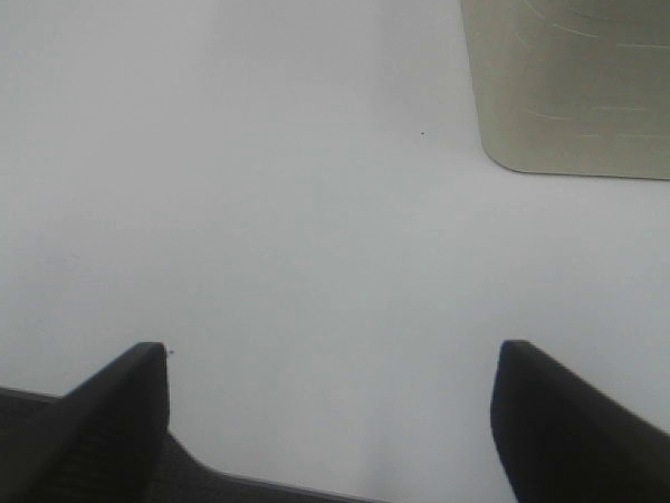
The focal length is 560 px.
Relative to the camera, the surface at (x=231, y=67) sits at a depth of 47.1cm.
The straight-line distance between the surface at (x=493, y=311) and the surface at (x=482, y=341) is 2.3cm.
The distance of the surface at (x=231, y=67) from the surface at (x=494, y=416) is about 41.5cm.
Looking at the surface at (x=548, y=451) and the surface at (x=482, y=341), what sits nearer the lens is the surface at (x=548, y=451).
